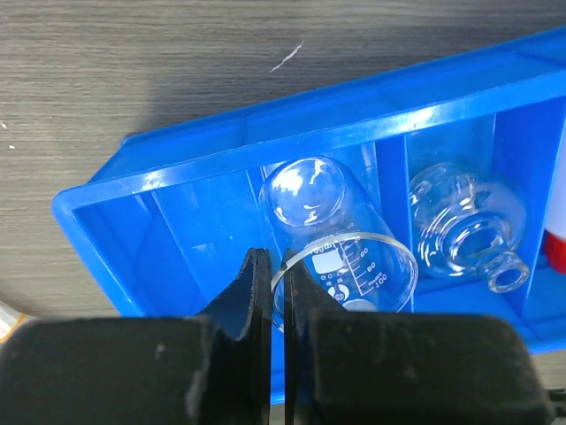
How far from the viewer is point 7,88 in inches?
8.28

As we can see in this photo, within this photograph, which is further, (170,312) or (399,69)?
(170,312)

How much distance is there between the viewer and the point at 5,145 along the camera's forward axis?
22.8 centimetres

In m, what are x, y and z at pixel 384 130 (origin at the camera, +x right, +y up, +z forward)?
(0.042, 0.035, 0.146)

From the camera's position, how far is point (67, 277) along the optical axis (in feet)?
0.951

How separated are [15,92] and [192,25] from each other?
0.118 m

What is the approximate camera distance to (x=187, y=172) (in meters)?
0.153

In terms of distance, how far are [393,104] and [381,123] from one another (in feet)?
0.066

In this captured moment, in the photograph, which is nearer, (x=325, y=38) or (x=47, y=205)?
(x=325, y=38)

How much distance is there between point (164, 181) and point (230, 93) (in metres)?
0.092

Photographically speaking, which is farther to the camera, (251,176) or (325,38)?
(251,176)

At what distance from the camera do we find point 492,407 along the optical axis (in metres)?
0.030

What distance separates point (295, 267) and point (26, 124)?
0.699 feet

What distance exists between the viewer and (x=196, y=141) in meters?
0.187

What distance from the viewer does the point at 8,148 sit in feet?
0.752

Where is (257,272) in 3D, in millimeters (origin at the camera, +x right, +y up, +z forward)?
(-9, -19, 114)

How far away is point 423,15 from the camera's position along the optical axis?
20.2 centimetres
